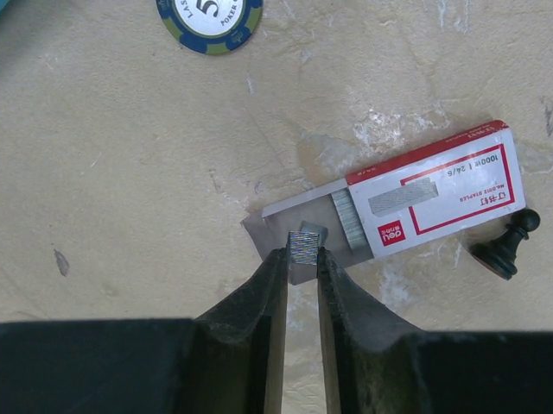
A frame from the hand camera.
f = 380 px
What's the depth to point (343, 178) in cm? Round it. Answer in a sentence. Point (343, 178) sits about 17 cm away.
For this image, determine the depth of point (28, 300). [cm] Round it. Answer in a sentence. I'd say 20 cm.
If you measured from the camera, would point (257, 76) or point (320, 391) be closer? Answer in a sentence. Point (257, 76) is closest.
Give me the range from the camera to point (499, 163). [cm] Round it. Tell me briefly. Estimated at 14 cm.
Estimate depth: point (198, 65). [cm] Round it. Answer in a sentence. Point (198, 65) sits about 15 cm away.
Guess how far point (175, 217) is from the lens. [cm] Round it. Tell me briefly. Depth: 18 cm.
